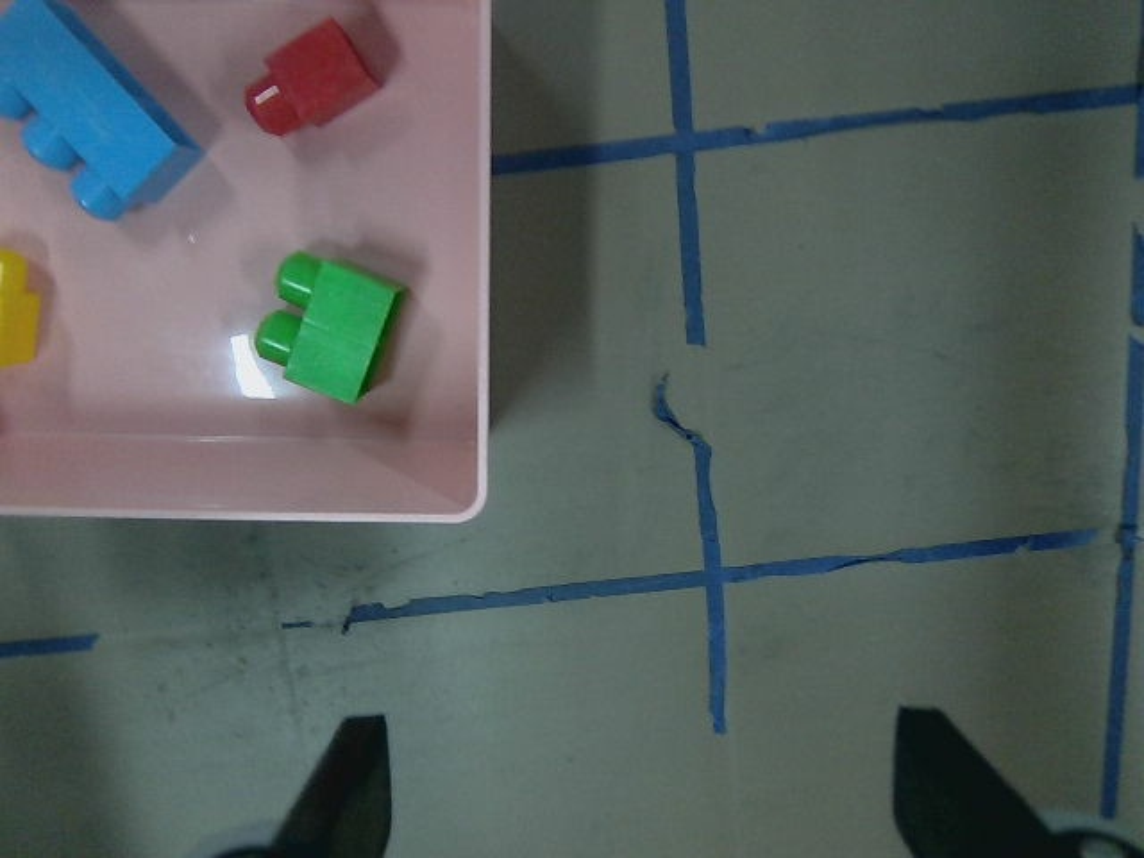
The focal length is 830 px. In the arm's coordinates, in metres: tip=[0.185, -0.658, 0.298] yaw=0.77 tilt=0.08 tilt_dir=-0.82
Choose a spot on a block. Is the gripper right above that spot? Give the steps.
Block: at (97, 120)
Going straight down, the gripper lands at: (600, 439)
Error right in the picture ≈ -0.232 m
Error up in the picture ≈ 0.163 m
Picture right, in the arm's axes = (cos(yaw), sin(yaw)) = (cos(0.77), sin(0.77)) = (0.718, 0.696)
Picture up, in the arm's axes = (-sin(yaw), cos(yaw)) = (-0.696, 0.718)
Move = error right · picture right + error up · picture up = -0.232 · (0.718, 0.696) + 0.163 · (-0.696, 0.718) = (-0.280, -0.044) m
Target = tip + move = (0.185, -0.658) + (-0.280, -0.044) = (-0.095, -0.702) m
Length of the move = √((-0.280)² + (-0.044)²) = 0.283 m
Lined up (within 0.02 m)? 0.283 ≥ 0.02, so no
